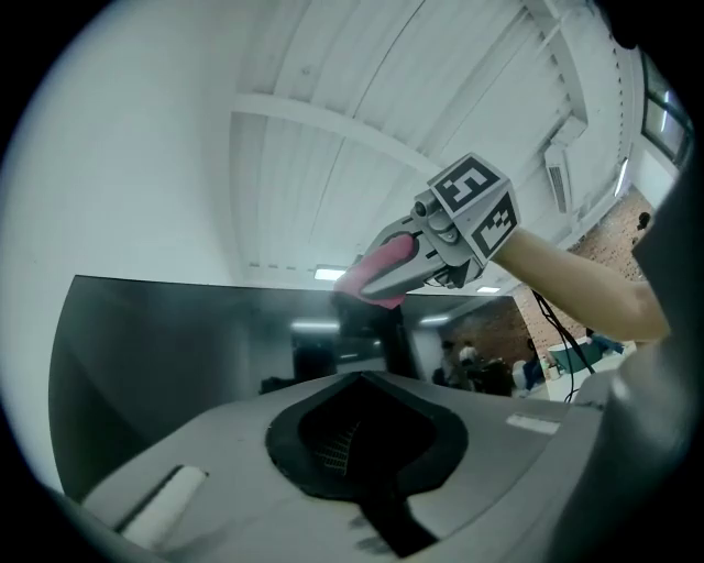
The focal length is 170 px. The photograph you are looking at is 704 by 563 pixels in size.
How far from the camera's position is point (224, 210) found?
0.93 m

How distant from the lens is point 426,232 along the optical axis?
0.18 m

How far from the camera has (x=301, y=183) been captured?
3.756ft

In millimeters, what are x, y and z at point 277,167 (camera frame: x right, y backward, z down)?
(-555, -997, -836)

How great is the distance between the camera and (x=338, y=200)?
52.88 inches

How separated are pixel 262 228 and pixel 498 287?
493.3cm

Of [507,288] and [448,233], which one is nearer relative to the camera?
[448,233]

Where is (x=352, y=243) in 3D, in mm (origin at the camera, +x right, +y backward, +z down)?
(-23, -1830, -444)

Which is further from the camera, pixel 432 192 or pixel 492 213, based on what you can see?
pixel 432 192

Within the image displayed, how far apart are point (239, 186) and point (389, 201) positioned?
1.28 metres

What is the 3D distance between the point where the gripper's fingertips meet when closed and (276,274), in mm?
2161

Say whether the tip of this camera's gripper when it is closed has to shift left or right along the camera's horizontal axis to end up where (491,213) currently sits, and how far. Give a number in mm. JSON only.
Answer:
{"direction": "right", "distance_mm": 109}

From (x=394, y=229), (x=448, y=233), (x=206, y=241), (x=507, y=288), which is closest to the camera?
(x=448, y=233)

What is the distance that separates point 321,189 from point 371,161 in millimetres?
446

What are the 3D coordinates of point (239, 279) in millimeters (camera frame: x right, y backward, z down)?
(-1294, -1649, -36)

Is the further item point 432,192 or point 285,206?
point 285,206

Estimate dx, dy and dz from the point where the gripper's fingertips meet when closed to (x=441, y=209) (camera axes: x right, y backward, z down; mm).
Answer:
(90, -55, -136)

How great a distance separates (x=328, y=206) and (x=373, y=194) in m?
0.41

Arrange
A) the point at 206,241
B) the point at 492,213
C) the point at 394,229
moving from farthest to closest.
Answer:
1. the point at 206,241
2. the point at 394,229
3. the point at 492,213

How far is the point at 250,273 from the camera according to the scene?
1.83 m

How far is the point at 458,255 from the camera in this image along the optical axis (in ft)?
0.50

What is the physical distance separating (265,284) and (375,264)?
2.17 m

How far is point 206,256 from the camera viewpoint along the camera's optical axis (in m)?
0.78

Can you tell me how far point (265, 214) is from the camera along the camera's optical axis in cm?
131.0

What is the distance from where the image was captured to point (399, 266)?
0.629 ft

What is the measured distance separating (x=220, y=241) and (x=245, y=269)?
902 mm
